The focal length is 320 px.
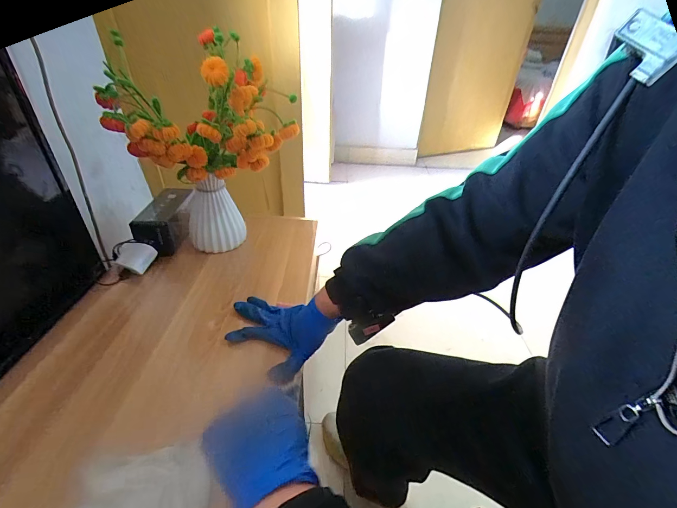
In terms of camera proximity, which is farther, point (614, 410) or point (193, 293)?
point (193, 293)

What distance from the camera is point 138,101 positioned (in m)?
0.510

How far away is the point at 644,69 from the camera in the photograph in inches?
7.57

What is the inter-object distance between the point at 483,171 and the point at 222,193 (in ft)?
1.726

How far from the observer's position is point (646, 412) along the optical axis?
18.4 centimetres

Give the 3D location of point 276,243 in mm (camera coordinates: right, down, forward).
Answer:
(-149, -25, 780)

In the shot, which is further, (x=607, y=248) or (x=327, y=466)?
(x=327, y=466)

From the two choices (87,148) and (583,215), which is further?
(87,148)

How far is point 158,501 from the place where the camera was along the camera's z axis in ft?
1.056

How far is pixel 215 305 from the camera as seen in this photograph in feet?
1.926

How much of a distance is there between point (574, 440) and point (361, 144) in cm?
248.8

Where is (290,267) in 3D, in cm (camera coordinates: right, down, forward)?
(-10.9, 3.2, 73.9)

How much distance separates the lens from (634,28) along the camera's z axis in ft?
0.640

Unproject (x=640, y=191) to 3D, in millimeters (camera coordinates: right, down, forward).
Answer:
(177, -37, 190)

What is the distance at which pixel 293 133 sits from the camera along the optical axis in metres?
0.554

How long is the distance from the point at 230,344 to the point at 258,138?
337 mm

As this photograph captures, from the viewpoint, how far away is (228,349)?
50.7 cm

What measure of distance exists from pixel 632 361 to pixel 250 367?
1.425 feet

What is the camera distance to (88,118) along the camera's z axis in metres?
0.753

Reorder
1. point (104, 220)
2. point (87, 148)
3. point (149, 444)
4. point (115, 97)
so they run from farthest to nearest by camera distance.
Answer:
point (104, 220) > point (87, 148) > point (115, 97) > point (149, 444)

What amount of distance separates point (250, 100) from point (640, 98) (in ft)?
1.613

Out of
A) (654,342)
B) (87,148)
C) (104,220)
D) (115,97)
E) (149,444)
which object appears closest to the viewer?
(654,342)

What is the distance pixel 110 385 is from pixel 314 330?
0.996ft
